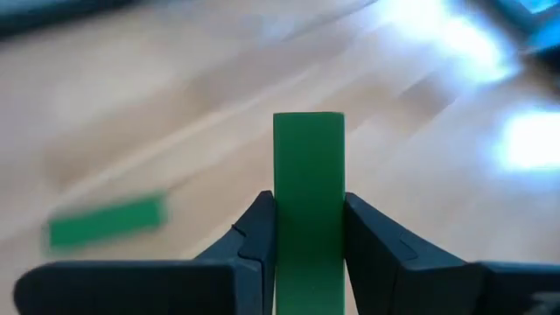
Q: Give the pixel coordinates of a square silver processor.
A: not visible
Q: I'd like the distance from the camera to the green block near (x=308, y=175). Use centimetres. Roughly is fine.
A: 10
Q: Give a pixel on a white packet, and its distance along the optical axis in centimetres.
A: not in the image
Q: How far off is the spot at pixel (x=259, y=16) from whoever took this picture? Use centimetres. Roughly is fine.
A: 34
